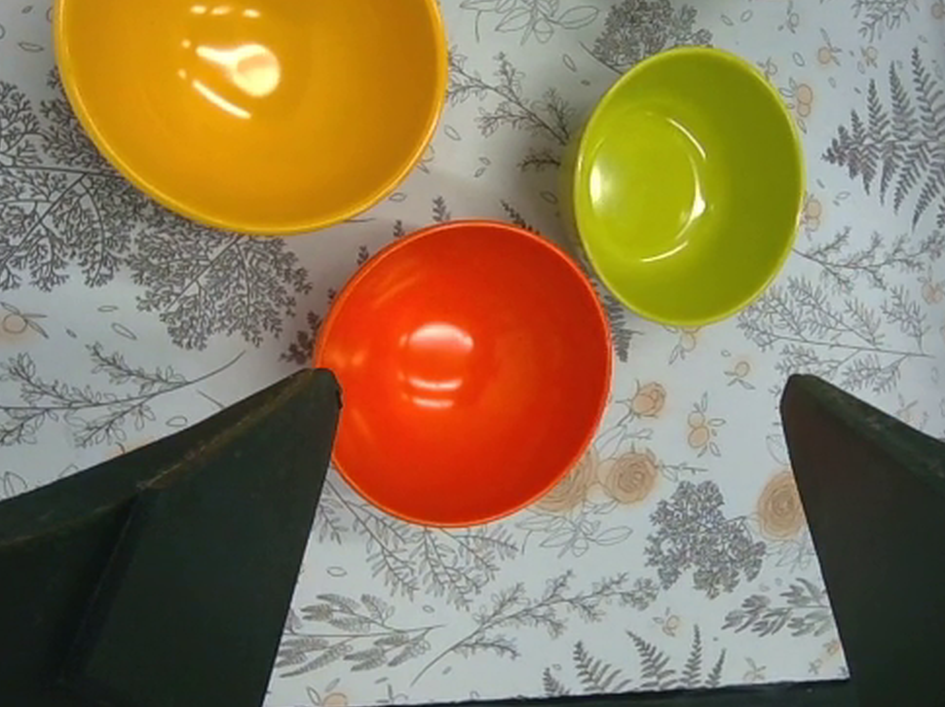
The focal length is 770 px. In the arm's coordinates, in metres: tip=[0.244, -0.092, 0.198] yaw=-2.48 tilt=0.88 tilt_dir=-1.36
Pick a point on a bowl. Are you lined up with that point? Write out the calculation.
Bowl: at (254, 57)
Spot straight below the gripper: (374, 306)
Offset right in the image ≈ -0.037 m
Offset up in the image ≈ 0.087 m
Image right, in the arm's axes = (cos(yaw), sin(yaw)) = (cos(-2.48), sin(-2.48)) = (-0.789, -0.614)
Image up, in the arm's axes = (-sin(yaw), cos(yaw)) = (0.614, -0.789)
Move = offset right · image right + offset up · image up = -0.037 · (-0.789, -0.614) + 0.087 · (0.614, -0.789) = (0.083, -0.046) m
New position = tip + move = (0.244, -0.092) + (0.083, -0.046) = (0.327, -0.138) m
Length of the move = √(0.083² + (-0.046)²) = 0.095 m
Lined up (within 0.02 m)? 0.095 ≥ 0.02, so no
